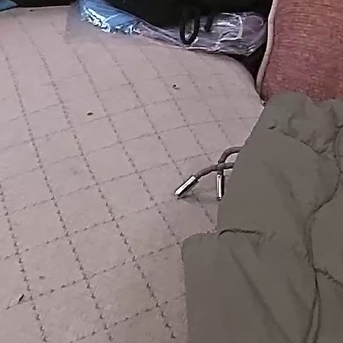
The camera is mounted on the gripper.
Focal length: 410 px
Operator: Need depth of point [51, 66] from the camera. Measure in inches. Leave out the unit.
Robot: 16.1
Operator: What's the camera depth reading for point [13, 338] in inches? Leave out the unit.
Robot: 7.9
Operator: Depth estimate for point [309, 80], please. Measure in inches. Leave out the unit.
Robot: 17.4
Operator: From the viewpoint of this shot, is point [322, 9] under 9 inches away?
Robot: no
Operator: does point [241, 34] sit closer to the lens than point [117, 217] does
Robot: no
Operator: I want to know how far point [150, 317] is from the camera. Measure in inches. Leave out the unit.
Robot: 9.0
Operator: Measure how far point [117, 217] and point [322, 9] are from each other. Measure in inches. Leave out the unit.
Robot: 13.6
